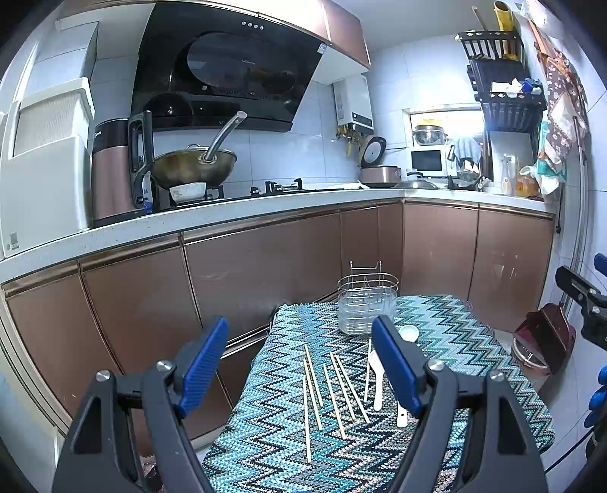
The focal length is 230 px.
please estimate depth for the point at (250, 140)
113.6 cm
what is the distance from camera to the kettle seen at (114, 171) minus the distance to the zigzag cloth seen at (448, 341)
-6.7 cm
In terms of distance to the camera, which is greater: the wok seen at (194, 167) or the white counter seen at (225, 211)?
the wok
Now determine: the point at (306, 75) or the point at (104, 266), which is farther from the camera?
the point at (306, 75)
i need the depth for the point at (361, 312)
52.1 cm
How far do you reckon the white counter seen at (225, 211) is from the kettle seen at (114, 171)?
30.5 cm
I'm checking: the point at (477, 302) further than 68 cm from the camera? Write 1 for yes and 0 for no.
1
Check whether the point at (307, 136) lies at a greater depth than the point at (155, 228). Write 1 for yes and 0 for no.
1
